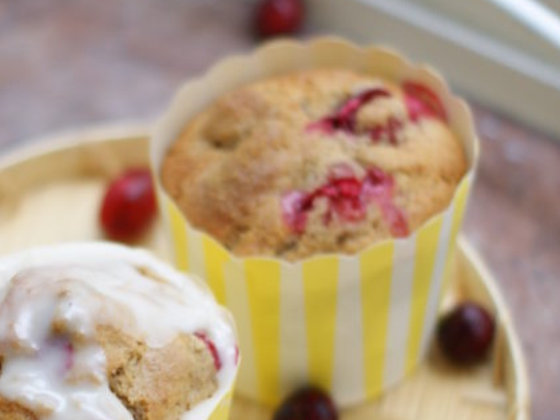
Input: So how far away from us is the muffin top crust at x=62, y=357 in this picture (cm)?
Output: I'd say 50.7 centimetres.
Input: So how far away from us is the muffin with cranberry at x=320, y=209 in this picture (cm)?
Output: I'd say 55.3 centimetres.
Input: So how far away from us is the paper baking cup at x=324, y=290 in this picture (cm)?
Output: I'd say 54.8 centimetres.
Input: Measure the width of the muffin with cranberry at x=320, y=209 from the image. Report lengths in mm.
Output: roughly 73 millimetres
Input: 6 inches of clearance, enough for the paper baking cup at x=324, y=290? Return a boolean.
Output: True
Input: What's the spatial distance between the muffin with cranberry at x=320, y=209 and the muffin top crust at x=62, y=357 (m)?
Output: Straight line: 0.082 metres.
